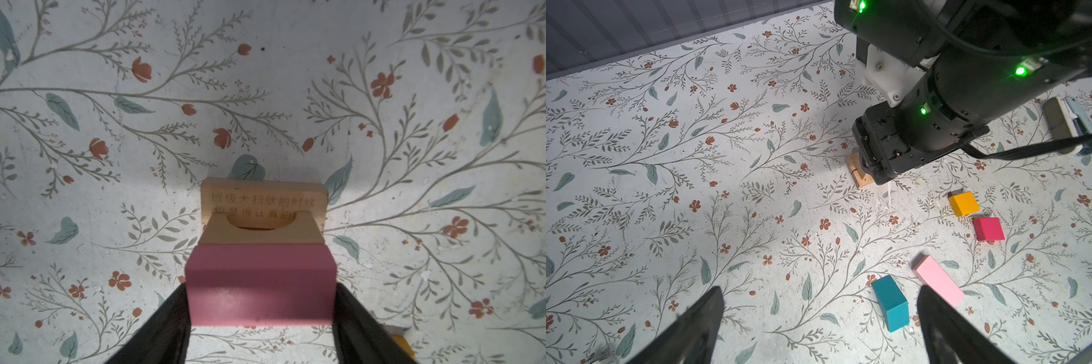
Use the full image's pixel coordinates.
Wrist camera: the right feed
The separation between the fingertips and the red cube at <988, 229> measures 32.0 centimetres.
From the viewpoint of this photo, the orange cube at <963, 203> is 31.1 centimetres away.
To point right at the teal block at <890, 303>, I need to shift 8.9 centimetres to the right and 15.4 centimetres down.
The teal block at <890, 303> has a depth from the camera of 25.5 centimetres.
